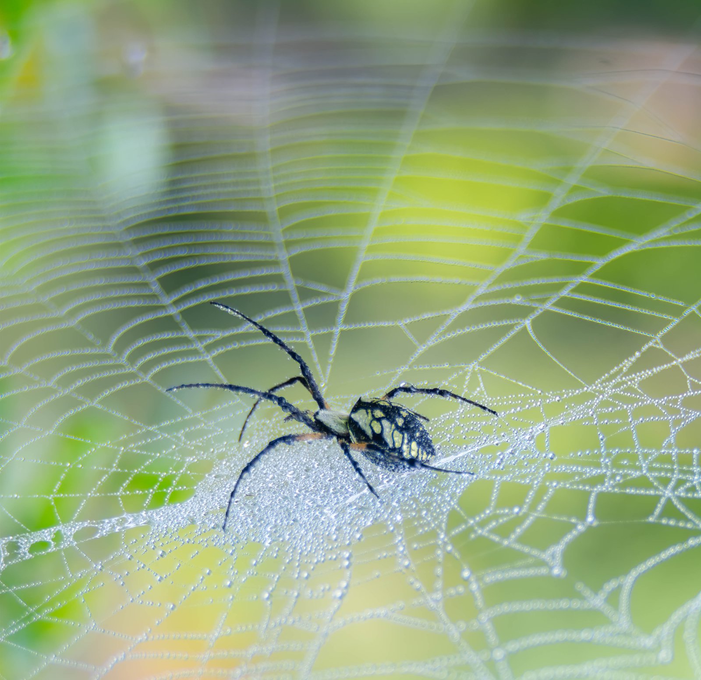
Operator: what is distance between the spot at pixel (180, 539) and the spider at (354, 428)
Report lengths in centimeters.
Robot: around 3.8 cm
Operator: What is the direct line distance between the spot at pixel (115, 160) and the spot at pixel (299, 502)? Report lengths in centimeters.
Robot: around 7.6 cm
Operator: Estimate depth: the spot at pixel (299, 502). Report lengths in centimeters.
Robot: around 17.1 cm
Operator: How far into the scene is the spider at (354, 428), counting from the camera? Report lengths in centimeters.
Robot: around 17.3 cm
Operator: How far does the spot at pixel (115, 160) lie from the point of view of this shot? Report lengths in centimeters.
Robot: around 18.6 cm
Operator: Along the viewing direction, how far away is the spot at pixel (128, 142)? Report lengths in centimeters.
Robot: around 18.5 cm
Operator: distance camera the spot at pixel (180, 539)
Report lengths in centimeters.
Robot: around 17.2 cm
